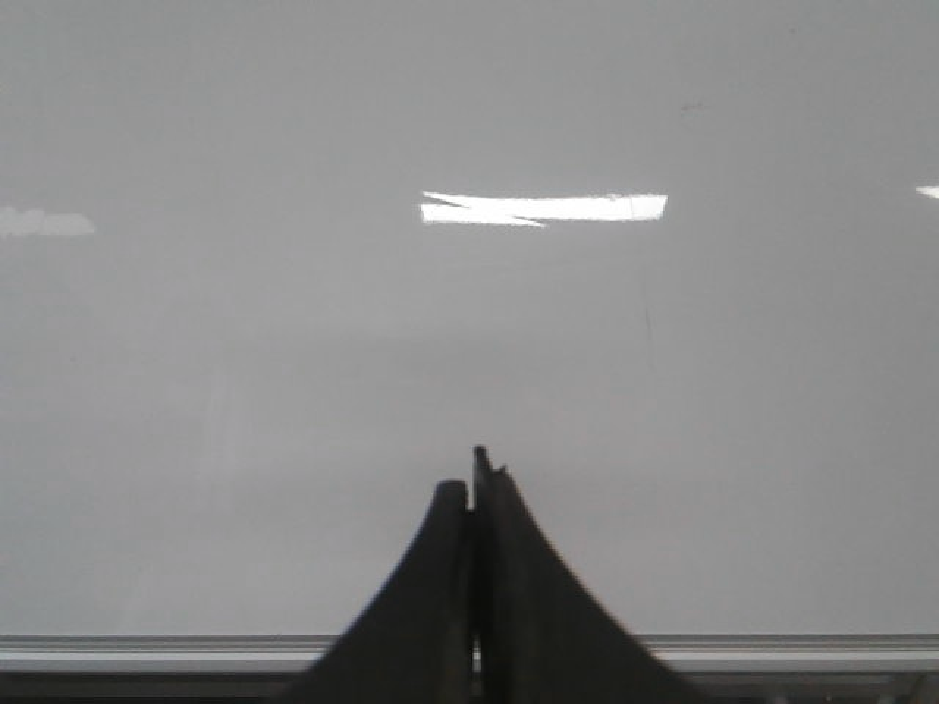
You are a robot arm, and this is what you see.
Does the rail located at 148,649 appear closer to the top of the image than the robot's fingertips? No.
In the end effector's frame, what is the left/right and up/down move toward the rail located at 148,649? Left: 15.9cm, down: 19.8cm.
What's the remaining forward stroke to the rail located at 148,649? ~18.1cm.
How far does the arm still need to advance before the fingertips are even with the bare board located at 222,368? ~21.8cm.
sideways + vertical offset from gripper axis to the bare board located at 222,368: Left: 12.0cm, down: 6.5cm.
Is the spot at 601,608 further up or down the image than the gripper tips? Down.
